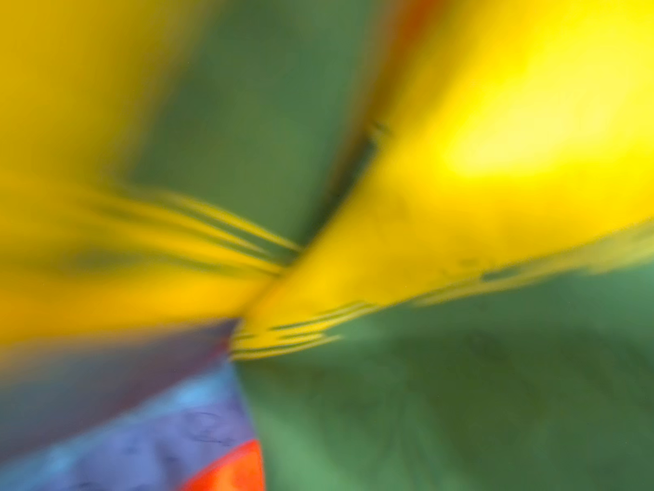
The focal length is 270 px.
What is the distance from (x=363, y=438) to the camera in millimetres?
71

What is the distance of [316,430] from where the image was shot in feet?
0.48

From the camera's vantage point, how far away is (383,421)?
14.6cm

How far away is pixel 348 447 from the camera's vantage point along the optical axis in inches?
5.56
